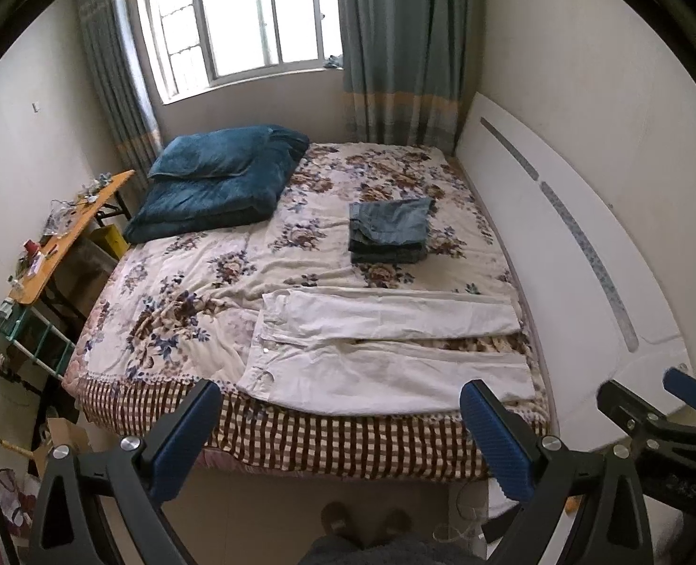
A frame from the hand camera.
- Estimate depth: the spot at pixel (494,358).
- That's 74.7 cm.
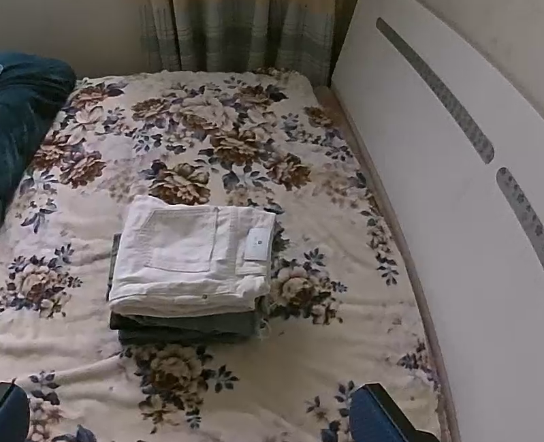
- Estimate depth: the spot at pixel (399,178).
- That's 105.2 cm.
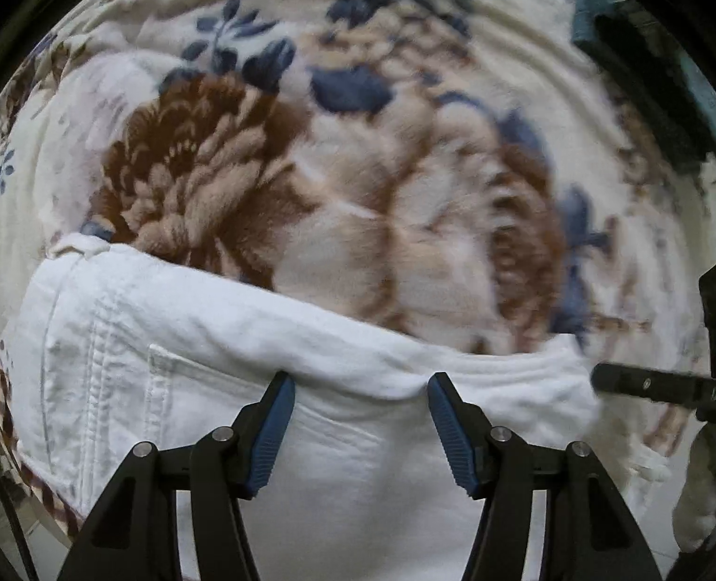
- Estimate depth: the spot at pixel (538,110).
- That's 14.0 cm.
